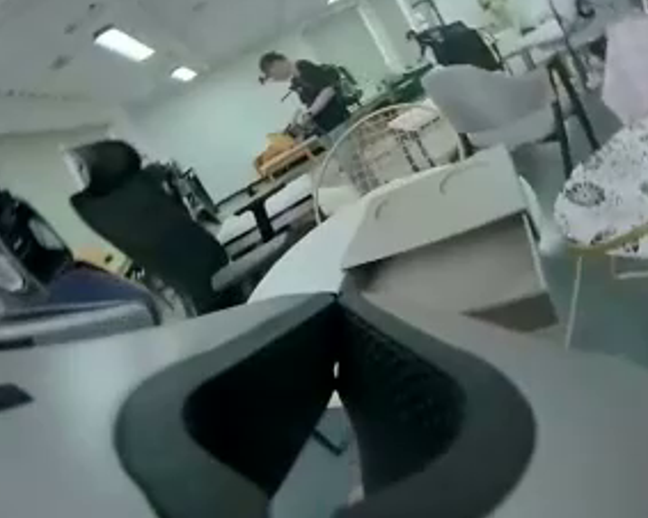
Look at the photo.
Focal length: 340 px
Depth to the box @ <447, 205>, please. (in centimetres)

42.5 centimetres.

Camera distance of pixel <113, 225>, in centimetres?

94.8 centimetres.

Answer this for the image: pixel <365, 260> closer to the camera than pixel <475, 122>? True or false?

True.

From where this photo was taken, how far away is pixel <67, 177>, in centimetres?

395.8 centimetres.

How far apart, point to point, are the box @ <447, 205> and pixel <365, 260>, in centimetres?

12.5 centimetres.

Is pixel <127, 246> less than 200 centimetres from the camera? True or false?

True.

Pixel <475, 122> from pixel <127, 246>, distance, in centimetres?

119.2 centimetres.

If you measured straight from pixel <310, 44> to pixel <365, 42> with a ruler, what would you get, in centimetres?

91.5 centimetres.

